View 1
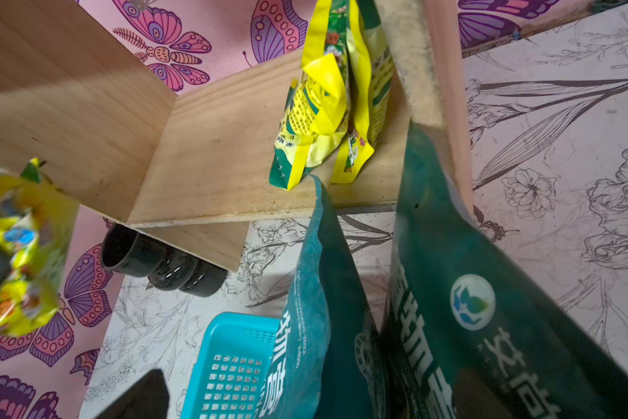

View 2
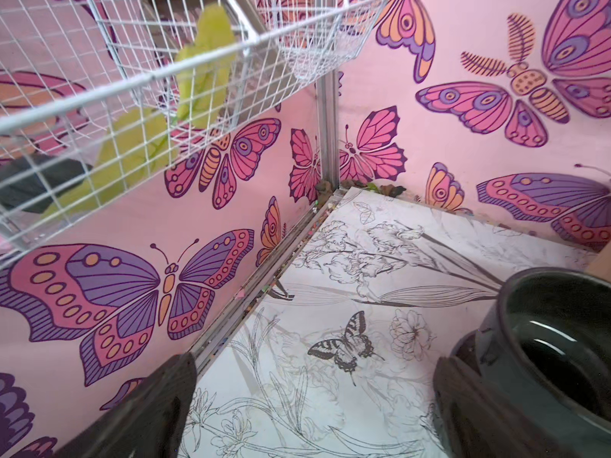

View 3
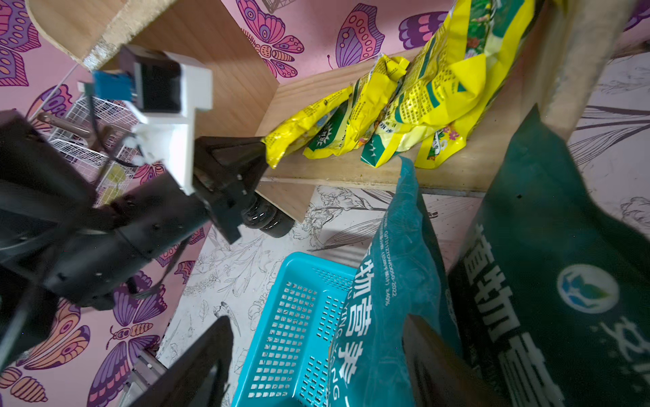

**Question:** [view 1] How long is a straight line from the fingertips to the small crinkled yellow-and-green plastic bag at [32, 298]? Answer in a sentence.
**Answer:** The gap is 16.6 cm.

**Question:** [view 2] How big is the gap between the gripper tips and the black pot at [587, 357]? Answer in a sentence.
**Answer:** It's 20.0 cm.

